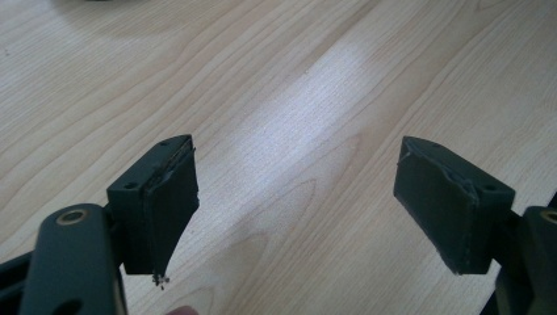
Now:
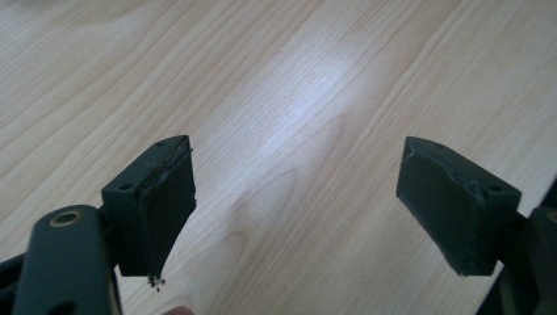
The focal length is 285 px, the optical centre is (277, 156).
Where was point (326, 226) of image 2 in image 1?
[341, 232]
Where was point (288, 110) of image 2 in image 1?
[310, 126]
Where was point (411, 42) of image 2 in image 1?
[423, 75]
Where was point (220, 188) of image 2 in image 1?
[245, 191]
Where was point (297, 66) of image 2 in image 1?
[320, 87]
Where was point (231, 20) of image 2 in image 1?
[263, 42]
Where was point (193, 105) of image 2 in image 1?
[225, 115]
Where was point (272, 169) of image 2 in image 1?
[294, 178]
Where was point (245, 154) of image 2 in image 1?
[269, 162]
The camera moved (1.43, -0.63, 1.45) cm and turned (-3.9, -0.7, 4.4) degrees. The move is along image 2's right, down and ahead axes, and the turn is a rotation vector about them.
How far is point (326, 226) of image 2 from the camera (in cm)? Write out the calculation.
Same point in image 1: (341, 232)
Lens distortion: small
With the camera's turn undone = (341, 232) rotated by (3.9, 0.7, -4.4) degrees = (349, 207)
Disparity in x = 349 - 326 = 23 px
Pixels from centre = 349 - 277 = 72 px
Depth = (focal length · move right - pixels from centre · move ahead) / disparity = (285 · 1.43 - 72 · 1.45) / 23 = (407.55 - 104.4) / 23 = 303.15 / 23 = 13.2 cm
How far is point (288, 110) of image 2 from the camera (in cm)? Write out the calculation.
Same point in image 1: (310, 126)
Lens distortion: small
With the camera's turn undone = (310, 126) rotated by (3.9, 0.7, -4.4) degrees = (311, 104)
Disparity in x = 311 - 288 = 23 px
Pixels from centre = 311 - 277 = 34 px
Depth = (focal length · move right - pixels from centre · move ahead) / disparity = (285 · 1.43 - 34 · 1.45) / 23 = (407.55 - 49.3) / 23 = 358.25 / 23 = 15.6 cm
